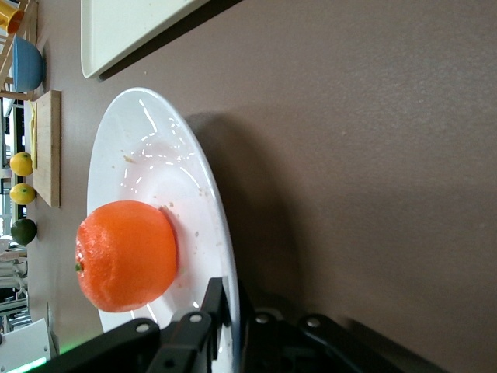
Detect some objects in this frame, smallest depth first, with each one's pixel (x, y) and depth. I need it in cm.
- orange fruit: [126, 252], 18.2 cm
- wooden cutting board: [46, 173], 65.1 cm
- blue bowl: [28, 63], 72.8 cm
- yellow lemon: [21, 164], 88.2 cm
- yellow lemon: [22, 193], 93.0 cm
- green avocado: [23, 231], 94.3 cm

